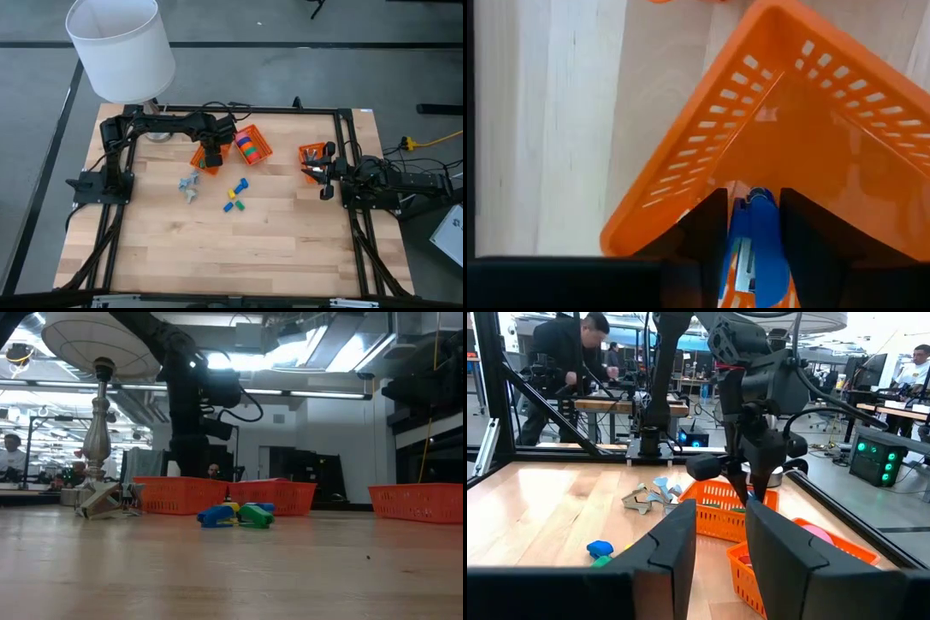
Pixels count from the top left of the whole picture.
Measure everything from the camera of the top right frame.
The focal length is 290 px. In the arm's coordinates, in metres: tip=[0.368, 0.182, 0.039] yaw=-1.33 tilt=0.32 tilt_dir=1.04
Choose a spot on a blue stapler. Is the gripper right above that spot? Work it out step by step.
Blue stapler: at (755, 246)
Spot straight below the gripper: (752, 200)
Offset right in the image ≈ 0.004 m
Offset up in the image ≈ -0.009 m
Image right, in the arm's axes = (cos(yaw), sin(yaw)) = (cos(-1.33), sin(-1.33)) = (0.238, -0.971)
Image up, in the arm's axes = (-sin(yaw), cos(yaw)) = (0.971, 0.238)
Move = offset right · image right + offset up · image up = 0.004 · (0.238, -0.971) + (-0.009) · (0.971, 0.238) = (-0.008, -0.006) m
New position = tip + move = (0.368, 0.182) + (-0.008, -0.006) = (0.360, 0.176) m
Distance to move = √((-0.008)² + (-0.006)²) = 0.010 m
Lined up (within 0.02 m)? 0.010 < 0.02, so yes
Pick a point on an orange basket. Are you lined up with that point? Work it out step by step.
Orange basket: at (839, 148)
Spot straight below the gripper: (752, 200)
Offset right in the image ≈ 0.037 m
Offset up in the image ≈ 0.017 m
Image right, in the arm's axes = (cos(yaw), sin(yaw)) = (cos(-1.33), sin(-1.33)) = (0.238, -0.971)
Image up, in the arm's axes = (-sin(yaw), cos(yaw)) = (0.971, 0.238)
Move = offset right · image right + offset up · image up = 0.037 · (0.238, -0.971) + 0.017 · (0.971, 0.238) = (0.025, -0.032) m
New position = tip + move = (0.368, 0.182) + (0.025, -0.032) = (0.393, 0.150) m
Distance to move = √(0.025² + (-0.032)²) = 0.041 m
Lined up (within 0.02 m)? 0.041 ≥ 0.02, so no
